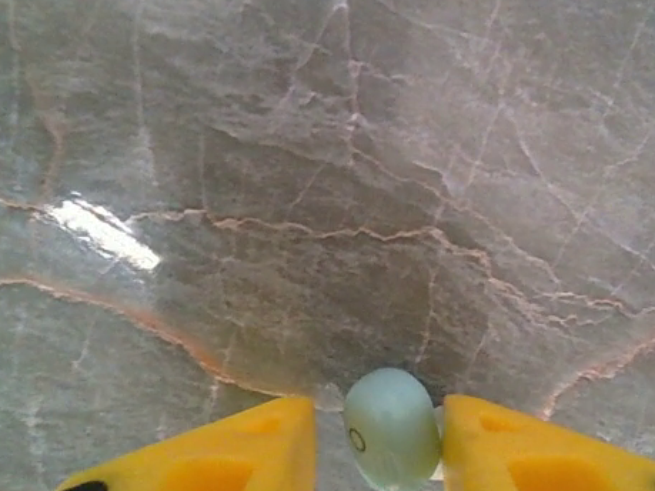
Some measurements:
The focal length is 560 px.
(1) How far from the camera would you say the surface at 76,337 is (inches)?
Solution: 3.8 in
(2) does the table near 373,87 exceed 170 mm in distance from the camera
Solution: no
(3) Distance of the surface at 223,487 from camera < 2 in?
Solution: no
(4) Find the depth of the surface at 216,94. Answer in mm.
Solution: 85 mm
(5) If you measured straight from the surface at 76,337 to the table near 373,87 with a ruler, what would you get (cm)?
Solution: 6.4 cm
